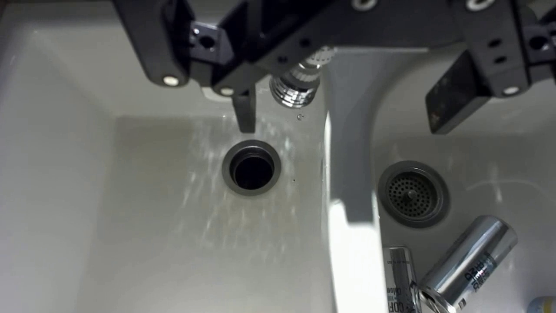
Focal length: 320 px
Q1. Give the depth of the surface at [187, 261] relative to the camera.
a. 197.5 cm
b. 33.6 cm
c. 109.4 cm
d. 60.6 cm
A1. b. 33.6 cm

